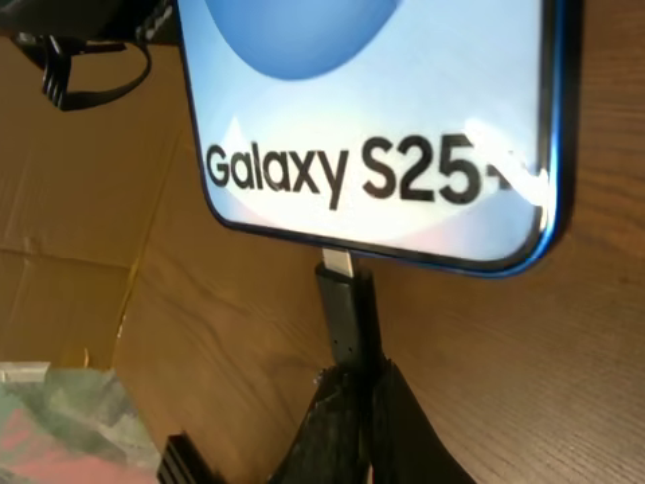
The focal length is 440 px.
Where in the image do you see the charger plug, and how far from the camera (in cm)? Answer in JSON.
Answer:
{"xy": [347, 308], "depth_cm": 8.6}

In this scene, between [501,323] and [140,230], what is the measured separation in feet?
2.42

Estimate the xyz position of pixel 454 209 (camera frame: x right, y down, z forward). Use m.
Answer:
(0.019, -0.005, 0.060)

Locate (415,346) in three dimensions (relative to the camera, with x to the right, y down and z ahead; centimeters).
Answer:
(7.7, 8.6, 35.6)

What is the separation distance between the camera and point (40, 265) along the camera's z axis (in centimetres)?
78.3

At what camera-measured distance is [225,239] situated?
0.64 metres

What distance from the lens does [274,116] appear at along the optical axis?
0.08 metres

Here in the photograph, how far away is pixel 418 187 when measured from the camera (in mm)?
63

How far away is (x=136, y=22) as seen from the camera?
0.383ft

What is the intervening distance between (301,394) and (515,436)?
0.737 ft

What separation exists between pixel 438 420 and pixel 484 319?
0.09 metres

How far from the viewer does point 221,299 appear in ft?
2.00

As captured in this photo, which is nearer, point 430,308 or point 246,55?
point 246,55

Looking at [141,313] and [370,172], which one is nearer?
[370,172]

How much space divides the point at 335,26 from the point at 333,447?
62mm

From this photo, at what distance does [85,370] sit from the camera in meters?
0.86

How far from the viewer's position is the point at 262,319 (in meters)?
0.53
